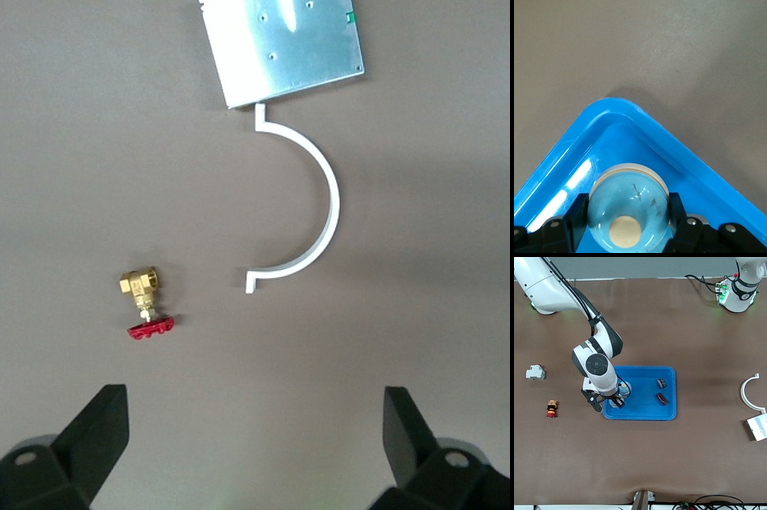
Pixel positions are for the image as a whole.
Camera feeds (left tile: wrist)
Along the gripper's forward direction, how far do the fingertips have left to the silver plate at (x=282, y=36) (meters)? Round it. ~0.24 m
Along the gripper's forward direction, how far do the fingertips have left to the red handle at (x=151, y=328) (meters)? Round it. ~0.31 m
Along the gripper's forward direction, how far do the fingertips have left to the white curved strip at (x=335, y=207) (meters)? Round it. ~0.29 m
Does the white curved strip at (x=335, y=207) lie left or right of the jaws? right
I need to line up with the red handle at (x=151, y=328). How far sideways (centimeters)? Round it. 13 cm to the left
